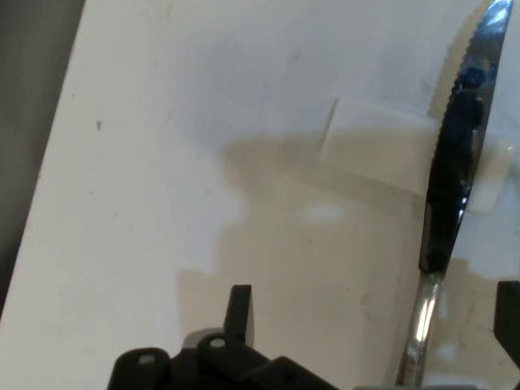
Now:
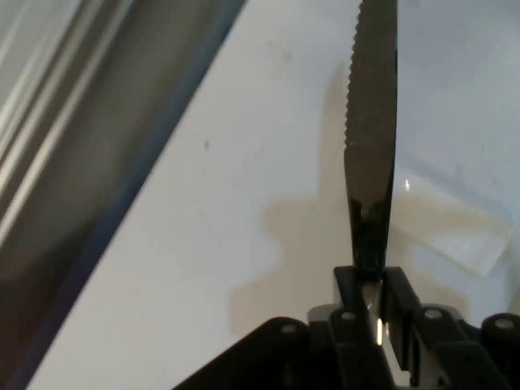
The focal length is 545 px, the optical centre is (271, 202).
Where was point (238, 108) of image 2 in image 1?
[135, 75]
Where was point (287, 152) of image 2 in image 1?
[210, 119]
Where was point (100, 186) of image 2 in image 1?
out of view
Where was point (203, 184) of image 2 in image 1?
[116, 181]
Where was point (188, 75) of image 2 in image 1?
[64, 47]
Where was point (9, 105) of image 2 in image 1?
out of view
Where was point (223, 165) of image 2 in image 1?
[135, 152]
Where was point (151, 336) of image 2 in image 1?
[101, 378]
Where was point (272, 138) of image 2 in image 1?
[188, 105]
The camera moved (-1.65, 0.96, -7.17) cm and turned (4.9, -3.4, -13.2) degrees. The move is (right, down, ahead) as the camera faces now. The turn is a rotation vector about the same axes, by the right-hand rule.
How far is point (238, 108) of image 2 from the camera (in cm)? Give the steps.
In image 1: (135, 75)
Lens distortion: small
Corrected for the turn = (135, 75) rotated by (-4.9, 3.4, 13.2) degrees = (197, 101)
Disparity in x = 197 - 238 = -41 px
Pixels from centre = 197 - 271 = -74 px
Depth = (focal length * move right - pixels from centre * move ahead) / disparity = (545 * (-1.65) - (-74) * (-7.17)) / (-41) = (-899.25 - 530.58) / (-41) = -1429.83 / (-41) = 34.9 cm
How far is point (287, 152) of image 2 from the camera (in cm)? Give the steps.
In image 1: (210, 119)
Lens distortion: small
Corrected for the turn = (210, 119) rotated by (-4.9, 3.4, 13.2) degrees = (258, 158)
Disparity in x = 258 - 287 = -29 px
Pixels from centre = 258 - 271 = -13 px
Depth = (focal length * move right - pixels from centre * move ahead) / disparity = (545 * (-1.65) - (-13) * (-7.17)) / (-29) = (-899.25 - 93.21) / (-29) = -992.46 / (-29) = 34.2 cm
